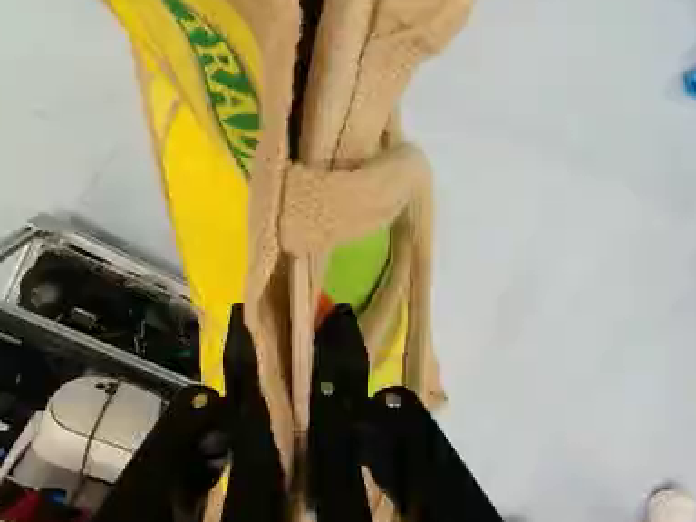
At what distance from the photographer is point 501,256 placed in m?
0.95

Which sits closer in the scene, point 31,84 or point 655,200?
point 31,84

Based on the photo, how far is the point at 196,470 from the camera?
0.406ft

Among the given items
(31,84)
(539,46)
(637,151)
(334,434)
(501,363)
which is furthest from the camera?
(501,363)

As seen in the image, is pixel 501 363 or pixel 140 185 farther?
pixel 501 363

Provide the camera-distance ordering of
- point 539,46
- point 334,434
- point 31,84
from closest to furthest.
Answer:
point 334,434, point 31,84, point 539,46

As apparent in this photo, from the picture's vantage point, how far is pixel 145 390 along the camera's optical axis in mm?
503

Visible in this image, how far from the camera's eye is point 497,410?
3.659ft

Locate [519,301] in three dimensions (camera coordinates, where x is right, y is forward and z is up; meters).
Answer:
(0.362, 1.005, -0.084)

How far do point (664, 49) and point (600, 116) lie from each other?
0.16 meters

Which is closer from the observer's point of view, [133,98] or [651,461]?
[133,98]

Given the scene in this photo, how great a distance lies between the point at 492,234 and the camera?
3.042 ft

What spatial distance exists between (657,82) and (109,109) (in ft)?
3.32

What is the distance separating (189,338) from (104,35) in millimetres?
529

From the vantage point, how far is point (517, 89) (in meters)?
0.82

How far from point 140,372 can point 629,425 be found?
1209mm

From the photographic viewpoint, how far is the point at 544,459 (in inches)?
47.60

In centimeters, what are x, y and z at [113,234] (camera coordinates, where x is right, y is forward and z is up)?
(-44.0, 76.7, 4.8)

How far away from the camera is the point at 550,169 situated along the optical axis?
2.938ft

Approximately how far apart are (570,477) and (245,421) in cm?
137.6

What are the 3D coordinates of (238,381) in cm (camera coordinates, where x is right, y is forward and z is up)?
(-3.5, 13.7, -3.7)

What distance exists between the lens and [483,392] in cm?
108.7

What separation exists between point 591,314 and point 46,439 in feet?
3.46
